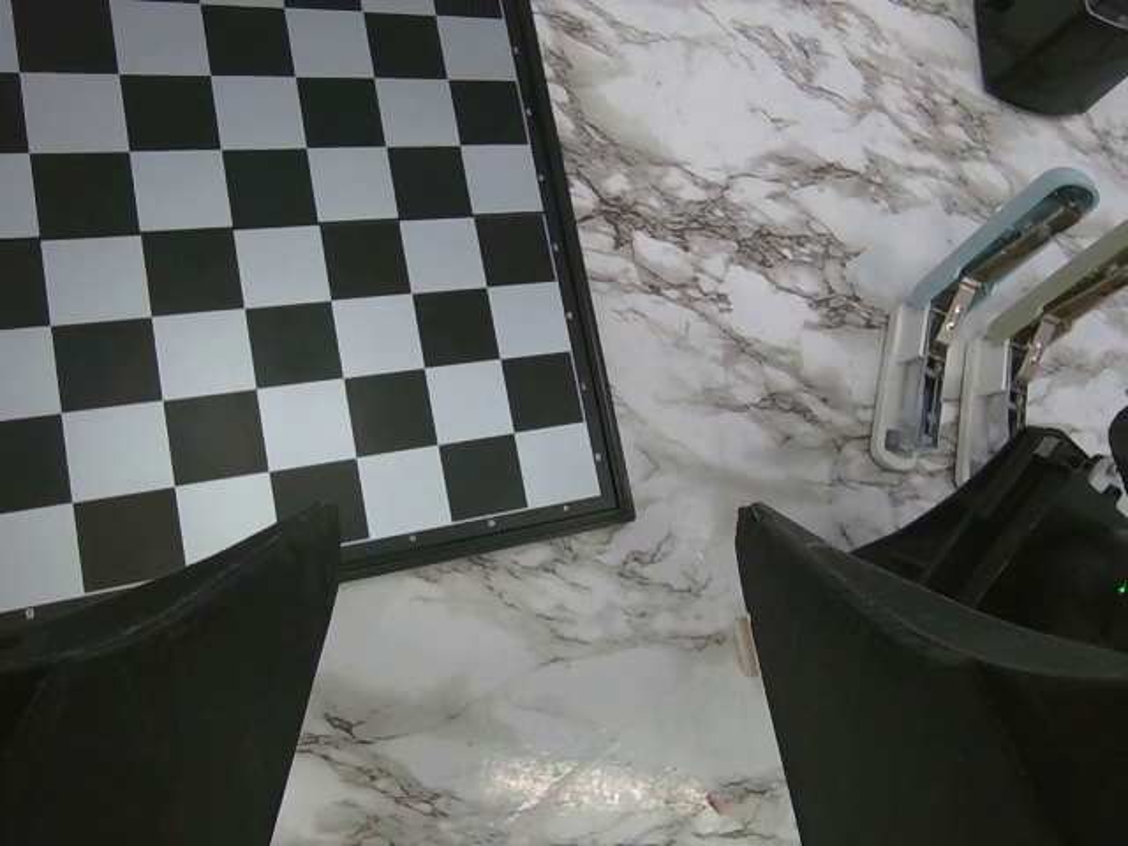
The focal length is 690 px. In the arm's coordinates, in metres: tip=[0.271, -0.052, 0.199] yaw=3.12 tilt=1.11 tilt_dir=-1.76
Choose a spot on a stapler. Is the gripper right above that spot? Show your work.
Stapler: at (1060, 198)
Spot straight below the gripper: (437, 547)
Gap right in the image ≈ 0.290 m
Gap up in the image ≈ 0.170 m
Image right, in the arm's axes = (cos(yaw), sin(yaw)) = (cos(3.12), sin(3.12)) = (-1.000, 0.022)
Image up, in the arm's axes = (-sin(yaw), cos(yaw)) = (-0.022, -1.000)
Move = gap right × image right + gap up × image up = 0.290 × (-1.000, 0.022) + 0.170 × (-0.022, -1.000) = (-0.294, -0.164) m
Target = tip + move = (0.271, -0.052) + (-0.294, -0.164) = (-0.023, -0.216) m
Distance to move = √((-0.294)² + (-0.164)²) = 0.337 m
Lined up (within 0.02 m)? 0.337 ≥ 0.02, so no
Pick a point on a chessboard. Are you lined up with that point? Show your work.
Chessboard: at (295, 286)
Spot straight below the gripper: (437, 547)
Gap right in the image ≈ -0.066 m
Gap up in the image ≈ 0.112 m
Image right, in the arm's axes = (cos(yaw), sin(yaw)) = (cos(3.12), sin(3.12)) = (-1.000, 0.022)
Image up, in the arm's axes = (-sin(yaw), cos(yaw)) = (-0.022, -1.000)
Move = gap right × image right + gap up × image up = -0.066 × (-1.000, 0.022) + 0.112 × (-0.022, -1.000) = (0.064, -0.113) m
Target = tip + move = (0.271, -0.052) + (0.064, -0.113) = (0.335, -0.165) m
Distance to move = √(0.064² + (-0.113)²) = 0.130 m
Lined up (within 0.02 m)? 0.130 ≥ 0.02, so no
